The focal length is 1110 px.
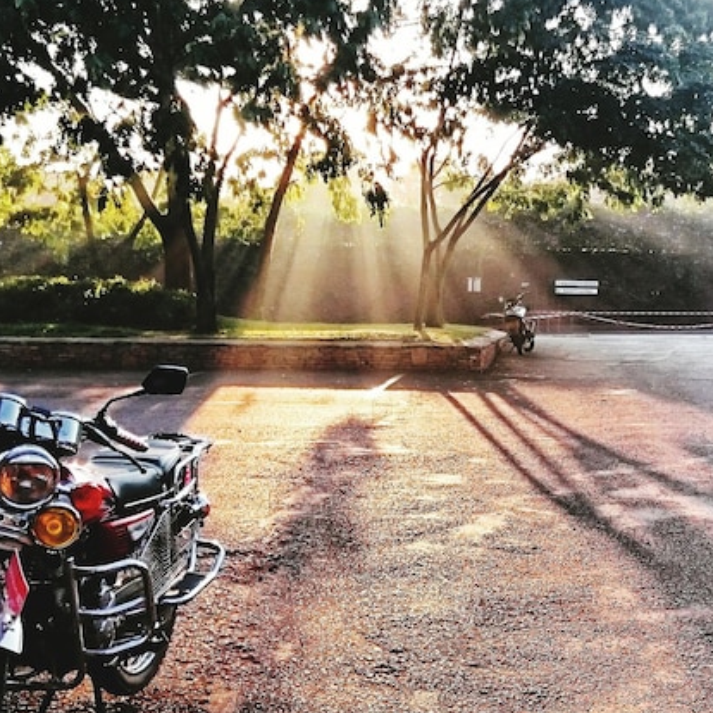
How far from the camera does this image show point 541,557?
5968 mm

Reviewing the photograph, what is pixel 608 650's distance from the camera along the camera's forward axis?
4502 mm

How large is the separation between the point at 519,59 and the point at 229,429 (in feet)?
37.2

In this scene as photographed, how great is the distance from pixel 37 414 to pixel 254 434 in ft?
23.0

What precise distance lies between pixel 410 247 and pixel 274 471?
2798 centimetres

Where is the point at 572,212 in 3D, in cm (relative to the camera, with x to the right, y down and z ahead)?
(509, -338, 2673)

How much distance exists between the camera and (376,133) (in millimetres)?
20757

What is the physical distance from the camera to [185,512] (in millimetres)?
4265

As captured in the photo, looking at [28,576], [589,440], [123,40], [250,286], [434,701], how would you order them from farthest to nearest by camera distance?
[250,286]
[123,40]
[589,440]
[434,701]
[28,576]

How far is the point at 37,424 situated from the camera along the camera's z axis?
314 cm

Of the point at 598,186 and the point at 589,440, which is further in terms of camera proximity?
the point at 598,186

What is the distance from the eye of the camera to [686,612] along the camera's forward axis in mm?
5018

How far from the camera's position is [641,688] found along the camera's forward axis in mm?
4095

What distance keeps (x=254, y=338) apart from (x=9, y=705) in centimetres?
1407

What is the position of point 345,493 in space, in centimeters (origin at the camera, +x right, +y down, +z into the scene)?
(-8, 94, 758)

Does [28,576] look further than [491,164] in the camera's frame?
No

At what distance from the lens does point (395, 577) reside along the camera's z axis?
18.1 ft

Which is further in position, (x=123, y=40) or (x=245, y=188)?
(x=245, y=188)

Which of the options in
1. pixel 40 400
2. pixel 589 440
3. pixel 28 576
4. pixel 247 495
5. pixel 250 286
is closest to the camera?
pixel 28 576

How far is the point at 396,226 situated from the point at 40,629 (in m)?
34.8

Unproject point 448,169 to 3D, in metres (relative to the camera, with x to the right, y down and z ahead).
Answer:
(1.96, -3.99, 24.20)

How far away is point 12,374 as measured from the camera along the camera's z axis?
635 inches

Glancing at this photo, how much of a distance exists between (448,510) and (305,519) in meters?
0.96
